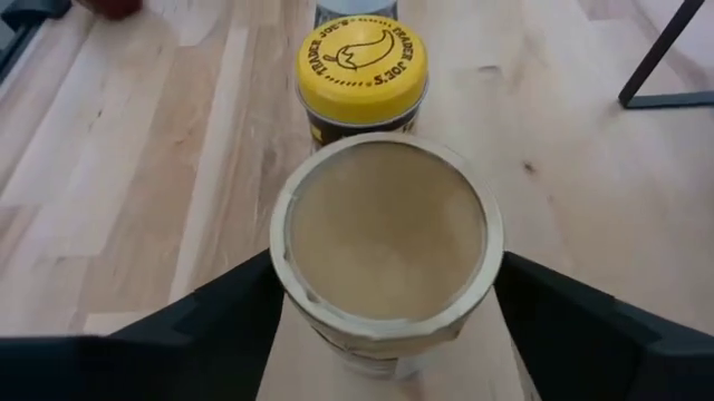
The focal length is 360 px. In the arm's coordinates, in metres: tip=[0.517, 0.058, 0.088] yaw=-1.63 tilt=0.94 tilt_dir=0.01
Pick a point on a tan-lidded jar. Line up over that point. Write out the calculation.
Tan-lidded jar: pixel (385, 240)
Going straight down, the gripper lands at: (393, 276)
Gap right in the picture ≈ -0.003 m
Gap up in the picture ≈ 0.012 m
Picture right, in the arm's axes = (cos(yaw), sin(yaw)) = (cos(-1.63), sin(-1.63)) = (-0.059, -0.998)
Picture up, in the arm's axes = (-sin(yaw), cos(yaw)) = (0.998, -0.059)
Move = gap right * picture right + gap up * picture up = -0.003 * (-0.059, -0.998) + 0.012 * (0.998, -0.059) = (0.012, 0.002) m
New position = tip + move = (0.517, 0.058) + (0.012, 0.002) = (0.529, 0.060) m
Distance to move = sqrt(0.012^2 + 0.002^2) = 0.012 m
Lined up before moving (within 0.02 m)? 0.012 < 0.02, so yes
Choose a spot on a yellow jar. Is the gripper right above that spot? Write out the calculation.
Yellow jar: pixel (359, 68)
Going straight down, the gripper lands at: (393, 276)
Gap right in the picture ≈ -0.009 m
Gap up in the picture ≈ 0.063 m
Picture right, in the arm's axes = (cos(yaw), sin(yaw)) = (cos(-1.63), sin(-1.63)) = (-0.059, -0.998)
Picture up, in the arm's axes = (-sin(yaw), cos(yaw)) = (0.998, -0.059)
Move = gap right * picture right + gap up * picture up = -0.009 * (-0.059, -0.998) + 0.063 * (0.998, -0.059) = (0.063, 0.005) m
New position = tip + move = (0.517, 0.058) + (0.063, 0.005) = (0.580, 0.063) m
Distance to move = sqrt(0.063^2 + 0.005^2) = 0.063 m
Lined up (within 0.02 m)? 0.063 >= 0.02, so no
